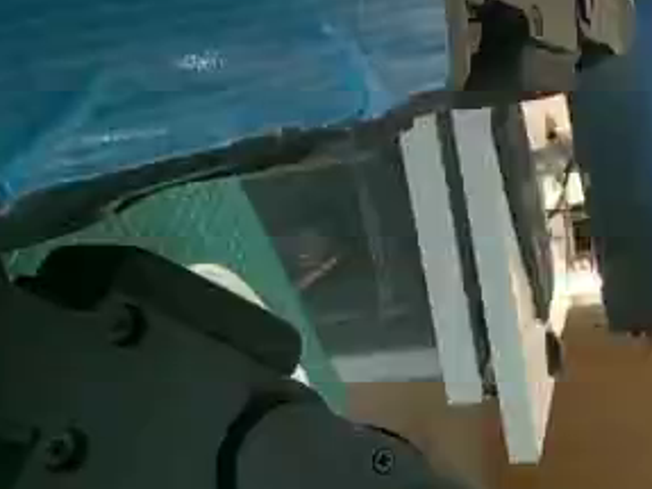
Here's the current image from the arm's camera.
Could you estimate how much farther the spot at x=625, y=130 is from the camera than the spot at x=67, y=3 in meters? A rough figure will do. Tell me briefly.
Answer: Estimated 1.3 metres.
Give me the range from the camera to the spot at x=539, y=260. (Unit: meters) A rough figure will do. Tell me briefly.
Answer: Looks like 1.5 metres.
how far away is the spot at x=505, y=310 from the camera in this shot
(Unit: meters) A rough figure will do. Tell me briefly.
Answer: Roughly 1.3 metres from the viewpoint.
